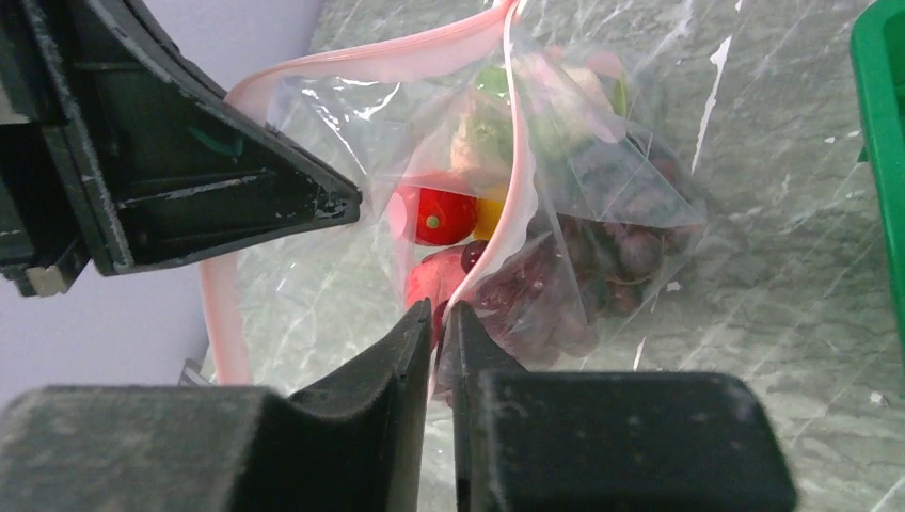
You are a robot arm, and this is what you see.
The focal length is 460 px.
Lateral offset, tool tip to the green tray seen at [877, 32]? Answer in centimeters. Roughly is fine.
Roughly 20 centimeters right.

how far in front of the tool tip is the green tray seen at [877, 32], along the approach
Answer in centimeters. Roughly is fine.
14 centimeters in the pointing direction.

